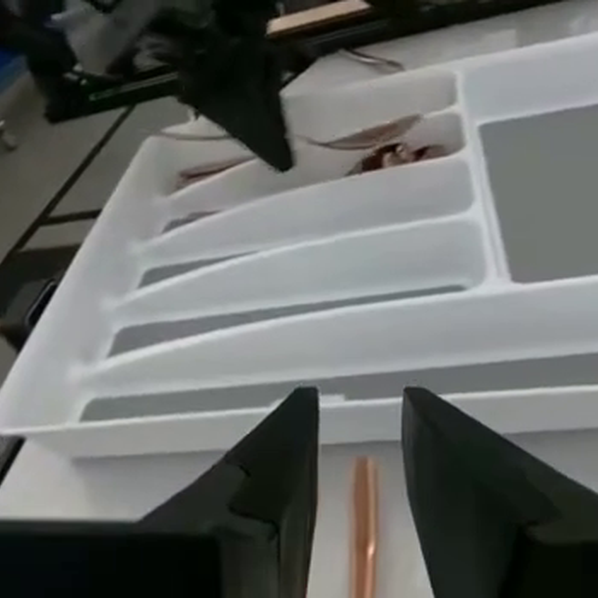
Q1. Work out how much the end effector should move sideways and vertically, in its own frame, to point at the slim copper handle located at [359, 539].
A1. Right: 1.2 cm, down: 12.0 cm.

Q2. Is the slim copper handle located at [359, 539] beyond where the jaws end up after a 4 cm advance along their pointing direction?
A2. Yes.

